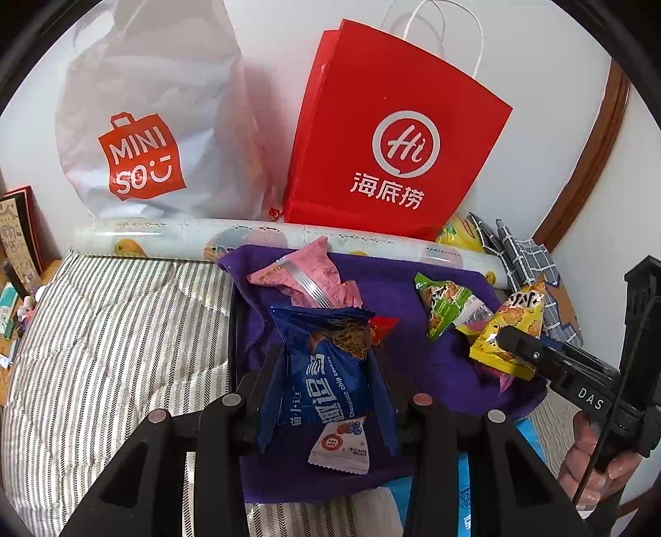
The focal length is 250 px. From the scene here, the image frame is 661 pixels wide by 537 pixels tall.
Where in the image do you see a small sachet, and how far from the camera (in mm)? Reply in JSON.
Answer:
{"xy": [341, 448], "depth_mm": 142}

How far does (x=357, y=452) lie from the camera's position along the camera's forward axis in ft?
0.46

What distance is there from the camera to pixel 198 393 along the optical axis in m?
0.16

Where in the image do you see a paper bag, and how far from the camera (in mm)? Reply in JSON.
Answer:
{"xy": [393, 136], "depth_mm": 238}

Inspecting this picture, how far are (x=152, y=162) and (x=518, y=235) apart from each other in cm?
77.4

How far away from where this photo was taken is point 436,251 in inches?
12.19

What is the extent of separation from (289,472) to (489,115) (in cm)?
39.9

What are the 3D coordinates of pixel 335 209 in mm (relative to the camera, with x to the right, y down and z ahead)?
(12, -95, 302)

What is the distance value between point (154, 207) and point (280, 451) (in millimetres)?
250

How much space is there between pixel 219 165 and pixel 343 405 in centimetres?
22.7

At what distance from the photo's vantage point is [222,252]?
9.08 inches

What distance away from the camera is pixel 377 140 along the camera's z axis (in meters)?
0.24

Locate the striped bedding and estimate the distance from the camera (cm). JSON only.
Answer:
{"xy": [112, 331], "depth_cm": 16.2}

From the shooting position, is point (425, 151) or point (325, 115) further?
point (425, 151)

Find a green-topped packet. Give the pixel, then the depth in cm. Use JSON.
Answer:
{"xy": [442, 302], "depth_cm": 24.2}

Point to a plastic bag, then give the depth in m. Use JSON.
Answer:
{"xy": [157, 124], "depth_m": 0.150}

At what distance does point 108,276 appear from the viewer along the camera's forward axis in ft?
0.64

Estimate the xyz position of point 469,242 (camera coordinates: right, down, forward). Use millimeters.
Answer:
(252, -77, 390)

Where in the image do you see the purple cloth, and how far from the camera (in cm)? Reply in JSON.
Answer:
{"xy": [410, 290], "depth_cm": 29.4}

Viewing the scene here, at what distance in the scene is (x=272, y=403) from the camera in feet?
0.28

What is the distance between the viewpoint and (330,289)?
0.20 m

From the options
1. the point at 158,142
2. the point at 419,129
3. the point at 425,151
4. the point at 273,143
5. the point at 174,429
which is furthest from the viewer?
the point at 273,143

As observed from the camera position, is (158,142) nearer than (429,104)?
Yes
